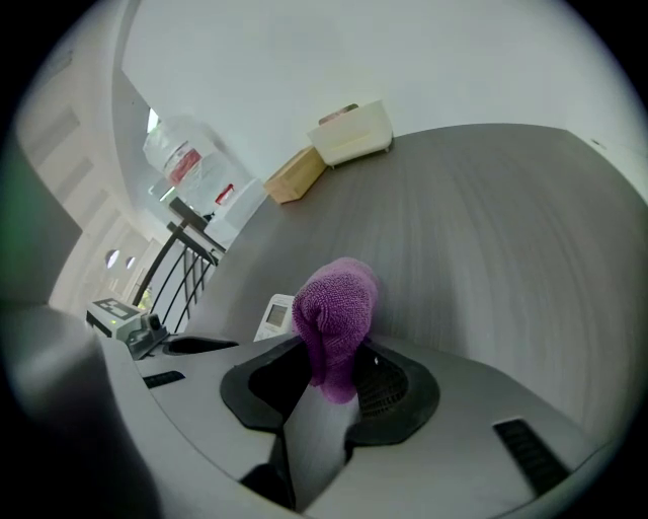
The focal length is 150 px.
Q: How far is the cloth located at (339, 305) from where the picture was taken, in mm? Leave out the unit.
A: 80
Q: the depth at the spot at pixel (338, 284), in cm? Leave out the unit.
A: 9
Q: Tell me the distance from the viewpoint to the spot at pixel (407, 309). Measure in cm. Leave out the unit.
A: 13
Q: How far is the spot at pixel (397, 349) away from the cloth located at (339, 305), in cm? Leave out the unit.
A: 4
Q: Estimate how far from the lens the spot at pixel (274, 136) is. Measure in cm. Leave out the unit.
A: 48
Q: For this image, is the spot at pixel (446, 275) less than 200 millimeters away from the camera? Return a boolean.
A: True
